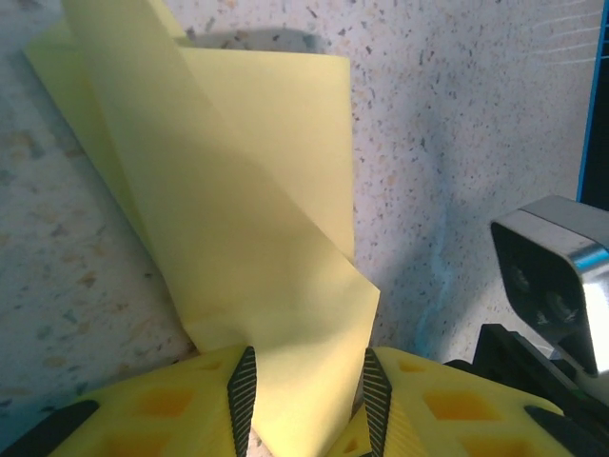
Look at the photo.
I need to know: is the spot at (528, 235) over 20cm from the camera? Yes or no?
no

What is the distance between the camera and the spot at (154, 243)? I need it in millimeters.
75

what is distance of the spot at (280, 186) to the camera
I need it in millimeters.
96

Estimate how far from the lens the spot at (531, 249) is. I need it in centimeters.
11

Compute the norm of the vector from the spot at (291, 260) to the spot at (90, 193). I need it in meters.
0.05

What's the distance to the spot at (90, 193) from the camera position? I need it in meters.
0.07

